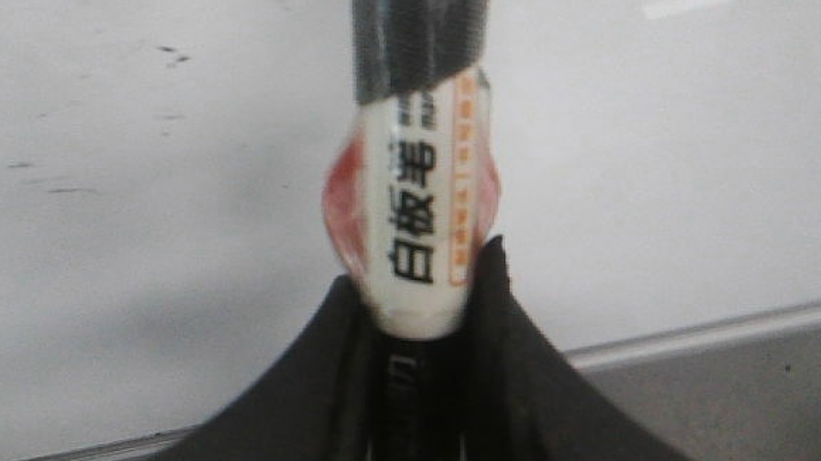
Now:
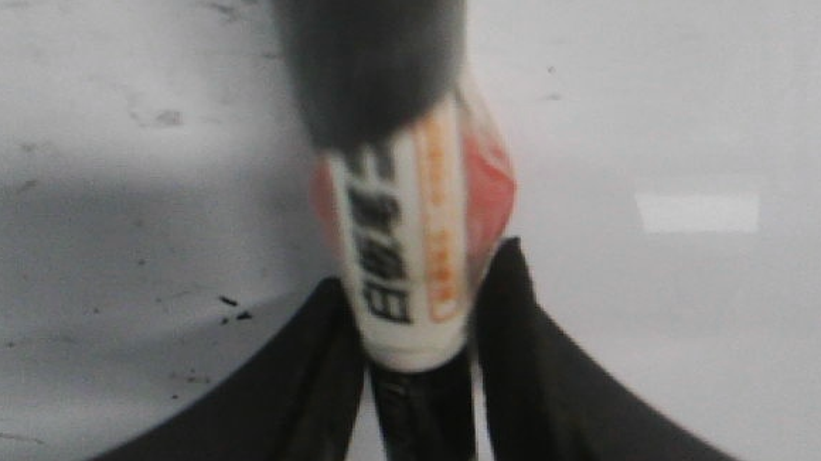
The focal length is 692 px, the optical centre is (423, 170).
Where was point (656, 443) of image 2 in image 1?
on the gripper
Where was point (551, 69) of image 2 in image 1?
out of view
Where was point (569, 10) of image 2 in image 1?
out of view
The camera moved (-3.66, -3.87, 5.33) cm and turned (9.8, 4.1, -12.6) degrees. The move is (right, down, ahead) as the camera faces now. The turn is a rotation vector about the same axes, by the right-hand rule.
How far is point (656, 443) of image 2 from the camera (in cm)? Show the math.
In image 1: it moves with the camera, so can't triangulate
Depth ≈ 7.0 cm
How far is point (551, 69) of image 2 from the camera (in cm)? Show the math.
In image 1: out of view, so can't triangulate
Depth ≈ 10.0 cm
